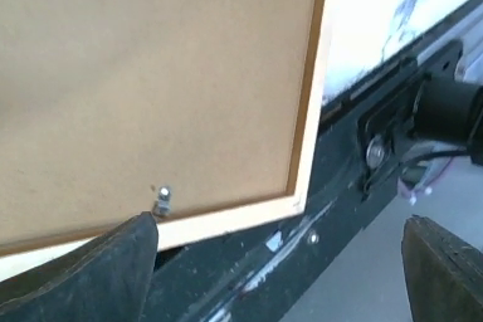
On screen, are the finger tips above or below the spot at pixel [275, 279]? Above.
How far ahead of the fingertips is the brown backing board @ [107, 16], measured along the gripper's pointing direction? About 112 millimeters.
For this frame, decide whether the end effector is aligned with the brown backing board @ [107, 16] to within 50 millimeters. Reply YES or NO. NO.
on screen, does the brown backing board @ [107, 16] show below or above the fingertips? Above.
